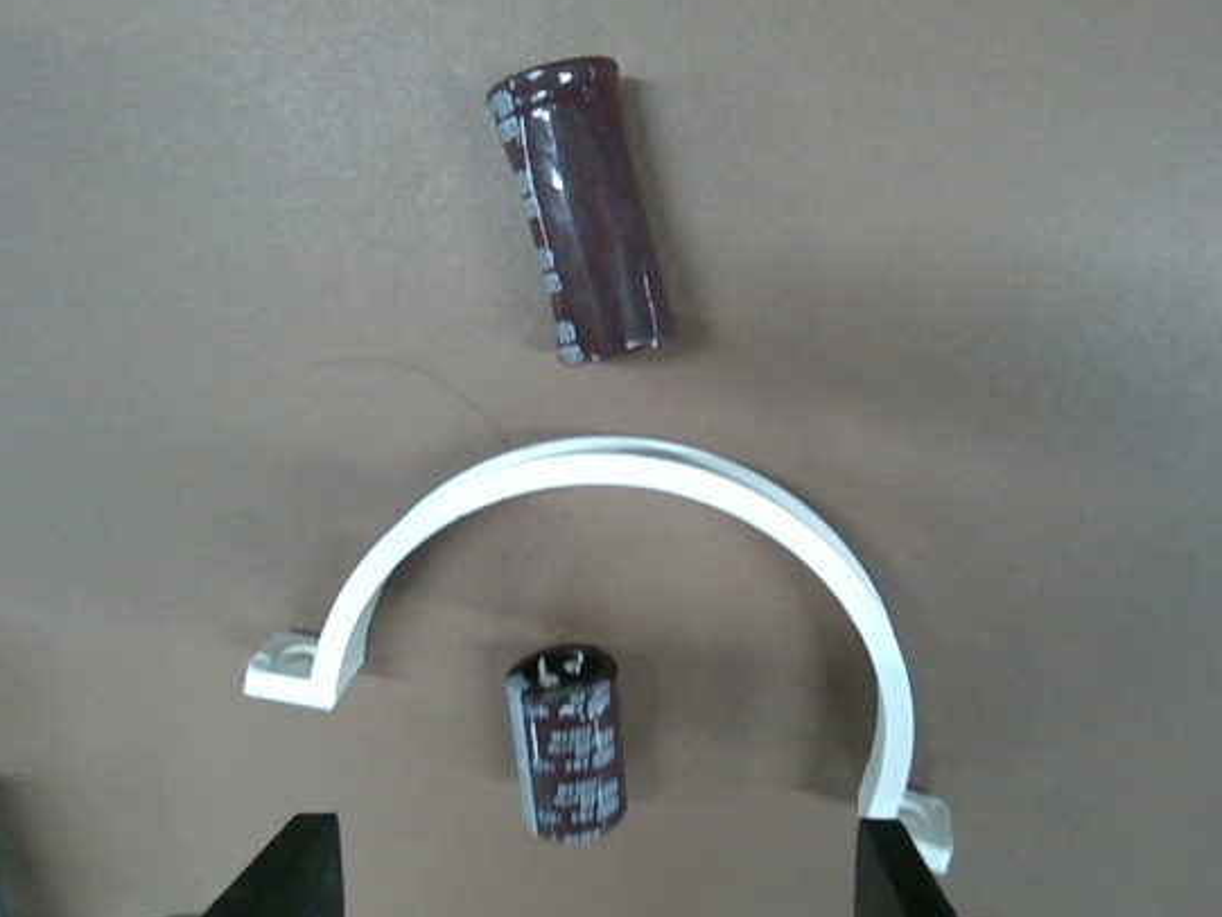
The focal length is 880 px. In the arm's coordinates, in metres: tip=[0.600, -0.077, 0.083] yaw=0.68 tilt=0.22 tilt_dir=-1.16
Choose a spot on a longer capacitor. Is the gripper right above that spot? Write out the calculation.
Longer capacitor: at (579, 206)
Going straight down, the gripper lands at: (635, 658)
Offset right in the image ≈ -0.007 m
Offset up in the image ≈ 0.120 m
Image right, in the arm's axes = (cos(yaw), sin(yaw)) = (cos(0.68), sin(0.68)) = (0.778, 0.629)
Image up, in the arm's axes = (-sin(yaw), cos(yaw)) = (-0.629, 0.778)
Move = offset right * image right + offset up * image up = -0.007 * (0.778, 0.629) + 0.120 * (-0.629, 0.778) = (-0.081, 0.089) m
New position = tip + move = (0.600, -0.077) + (-0.081, 0.089) = (0.519, 0.012) m
Length of the move = sqrt((-0.081)^2 + 0.089^2) = 0.120 m
Lined up (within 0.02 m)? 0.120 >= 0.02, so no
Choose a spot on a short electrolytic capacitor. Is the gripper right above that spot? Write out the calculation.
Short electrolytic capacitor: at (570, 744)
Going straight down, the gripper lands at: (635, 658)
Offset right in the image ≈ -0.014 m
Offset up in the image ≈ -0.011 m
Image right, in the arm's axes = (cos(yaw), sin(yaw)) = (cos(0.68), sin(0.68)) = (0.778, 0.629)
Image up, in the arm's axes = (-sin(yaw), cos(yaw)) = (-0.629, 0.778)
Move = offset right * image right + offset up * image up = -0.014 * (0.778, 0.629) + (-0.011) * (-0.629, 0.778) = (-0.004, -0.017) m
New position = tip + move = (0.600, -0.077) + (-0.004, -0.017) = (0.596, -0.094) m
Length of the move = sqrt((-0.004)^2 + (-0.017)^2) = 0.017 m
Lined up (within 0.02 m)? 0.017 < 0.02, so yes
